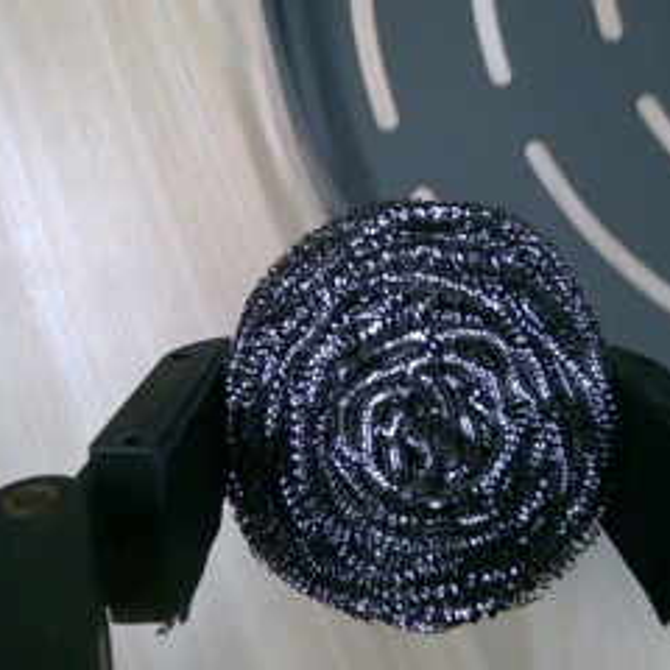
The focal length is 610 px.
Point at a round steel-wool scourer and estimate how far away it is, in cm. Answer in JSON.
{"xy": [422, 408], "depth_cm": 6.7}
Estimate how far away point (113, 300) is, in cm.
19.2
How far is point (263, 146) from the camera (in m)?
0.20
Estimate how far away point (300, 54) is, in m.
0.20
